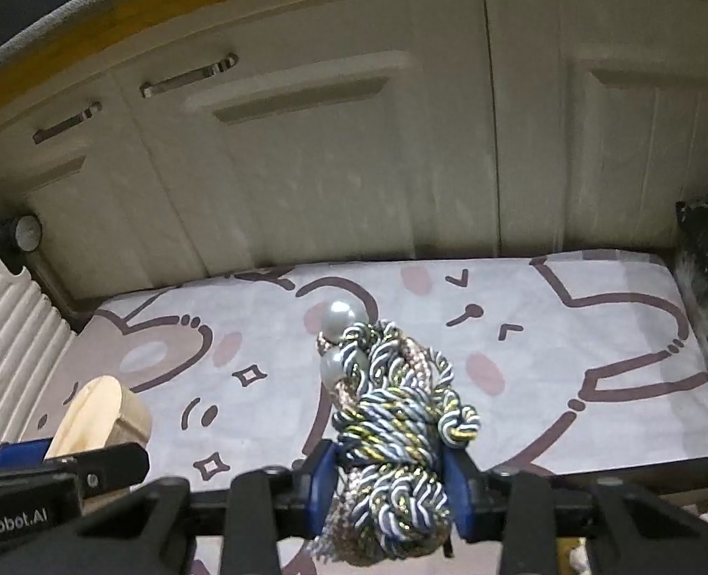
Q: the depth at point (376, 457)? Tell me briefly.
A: Depth: 4.7 in.
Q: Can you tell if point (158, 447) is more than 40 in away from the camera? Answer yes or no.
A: no
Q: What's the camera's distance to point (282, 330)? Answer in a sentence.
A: I'd say 19.2 in.
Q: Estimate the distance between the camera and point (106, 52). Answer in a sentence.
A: It's 14.8 in away.
